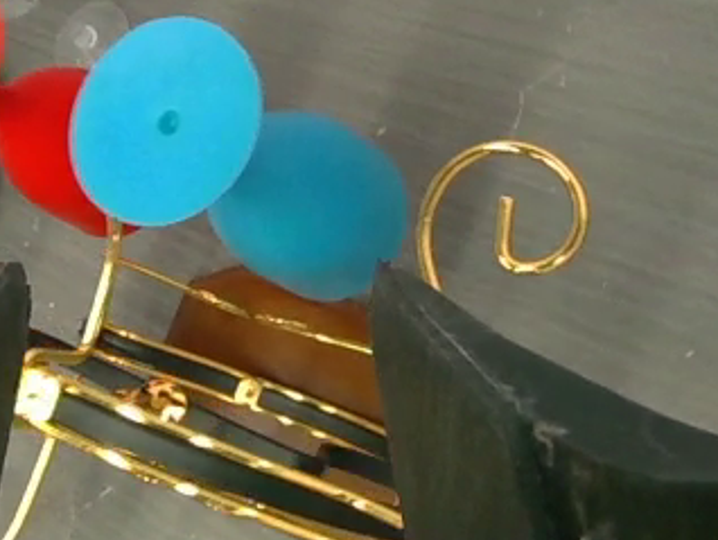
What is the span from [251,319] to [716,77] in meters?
0.30

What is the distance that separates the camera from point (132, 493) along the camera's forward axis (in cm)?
57.6

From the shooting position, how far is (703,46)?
0.52m

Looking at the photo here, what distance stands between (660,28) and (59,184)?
13.85 inches

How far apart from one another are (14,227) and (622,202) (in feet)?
1.40

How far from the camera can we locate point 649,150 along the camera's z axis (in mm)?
522

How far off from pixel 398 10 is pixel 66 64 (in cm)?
26.6

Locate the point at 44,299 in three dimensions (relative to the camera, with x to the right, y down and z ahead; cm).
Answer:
(-23.0, 2.3, 62.7)

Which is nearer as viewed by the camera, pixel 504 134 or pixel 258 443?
pixel 258 443

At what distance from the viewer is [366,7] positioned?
23.29 inches

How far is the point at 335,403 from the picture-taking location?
0.53m

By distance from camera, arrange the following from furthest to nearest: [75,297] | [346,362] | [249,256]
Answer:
[75,297]
[346,362]
[249,256]

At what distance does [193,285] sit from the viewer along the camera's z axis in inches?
22.82

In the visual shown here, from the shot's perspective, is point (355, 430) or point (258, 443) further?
point (355, 430)

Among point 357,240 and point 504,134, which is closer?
point 357,240

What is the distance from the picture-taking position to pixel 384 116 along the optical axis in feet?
1.88

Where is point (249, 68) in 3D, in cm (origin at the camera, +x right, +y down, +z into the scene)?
(-3.6, -6.7, 29.0)

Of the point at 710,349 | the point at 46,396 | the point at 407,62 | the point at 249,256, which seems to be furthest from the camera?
the point at 407,62

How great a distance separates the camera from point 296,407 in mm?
522

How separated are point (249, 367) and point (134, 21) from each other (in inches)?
11.34

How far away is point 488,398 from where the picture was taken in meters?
0.10

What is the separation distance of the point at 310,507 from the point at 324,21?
1.318 ft

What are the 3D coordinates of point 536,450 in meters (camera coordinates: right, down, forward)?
(0.015, 0.015, 0.083)
